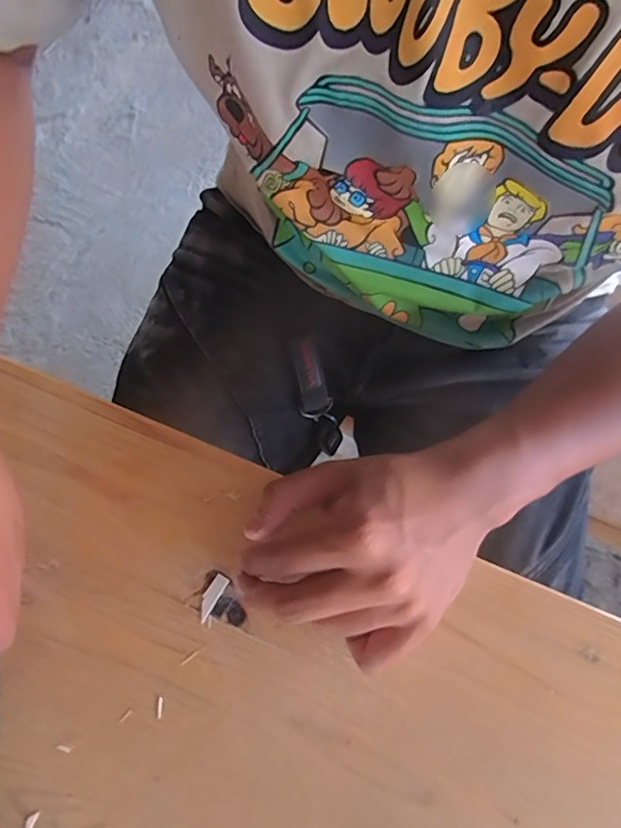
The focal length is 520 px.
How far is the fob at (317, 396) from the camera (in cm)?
48.7
